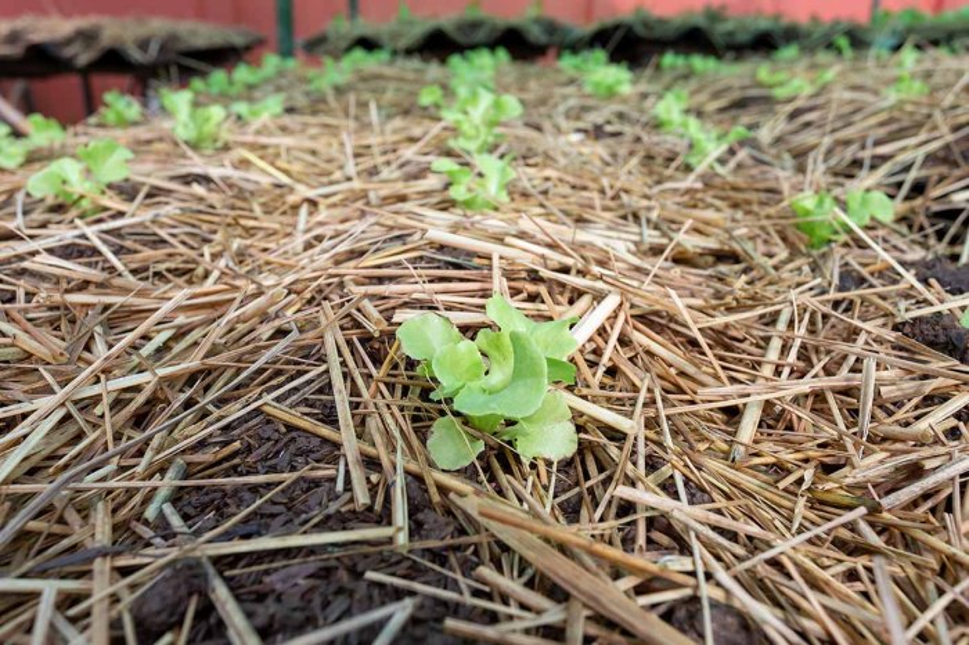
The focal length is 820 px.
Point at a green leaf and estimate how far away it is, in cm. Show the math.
Pixel: (515, 389)
Edges: (468, 414), (544, 357)
Apparent span = √((544 - 468)² + (414 - 357)²) = 95 px
True span ≈ 4.6 cm
Distance = focal length × true span / apparent span = 820 × 4.6 / 95 = 39.7 cm
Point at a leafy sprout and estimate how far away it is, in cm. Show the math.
Pixel: (496, 384)
Edges: (399, 328), (575, 429)
Apparent span = √((575 - 399)² + (429 - 328)²) = 203 px
True span ≈ 10.2 cm
Distance = focal length × true span / apparent span = 820 × 10.2 / 203 = 41.2 cm
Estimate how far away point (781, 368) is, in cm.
50.8
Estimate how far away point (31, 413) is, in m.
0.444
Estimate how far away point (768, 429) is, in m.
0.464
